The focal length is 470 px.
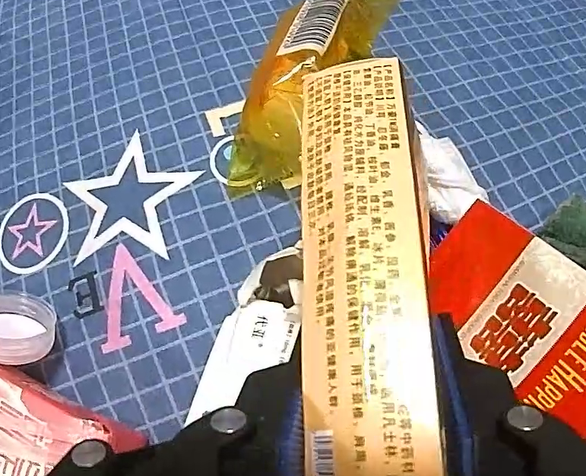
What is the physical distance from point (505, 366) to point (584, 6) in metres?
0.298

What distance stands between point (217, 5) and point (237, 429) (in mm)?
244

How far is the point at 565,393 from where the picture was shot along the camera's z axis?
97 mm

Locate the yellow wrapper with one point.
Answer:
(298, 84)

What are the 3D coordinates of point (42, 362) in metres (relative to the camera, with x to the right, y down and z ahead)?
(-0.103, 0.050, 0.165)

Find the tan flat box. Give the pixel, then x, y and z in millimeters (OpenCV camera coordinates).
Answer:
(366, 327), at (14, 18, 92)

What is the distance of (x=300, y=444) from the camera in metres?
0.081

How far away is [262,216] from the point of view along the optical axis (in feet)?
0.634

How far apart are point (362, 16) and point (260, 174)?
85mm

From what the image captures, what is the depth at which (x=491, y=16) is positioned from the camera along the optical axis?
251 millimetres

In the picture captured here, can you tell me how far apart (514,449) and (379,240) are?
0.167 ft

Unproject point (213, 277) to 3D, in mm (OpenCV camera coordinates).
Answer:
(-32, 15, 182)

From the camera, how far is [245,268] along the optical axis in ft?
0.603

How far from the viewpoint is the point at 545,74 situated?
0.229 metres

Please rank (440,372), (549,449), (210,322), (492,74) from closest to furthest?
(549,449), (440,372), (210,322), (492,74)

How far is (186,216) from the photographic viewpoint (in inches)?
7.62

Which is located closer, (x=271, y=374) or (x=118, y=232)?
(x=271, y=374)

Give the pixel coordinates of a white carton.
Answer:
(237,365)

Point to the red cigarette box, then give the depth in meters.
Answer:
[556, 327], 0.107 meters

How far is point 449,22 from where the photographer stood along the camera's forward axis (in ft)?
0.808

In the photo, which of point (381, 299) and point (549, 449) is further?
point (381, 299)
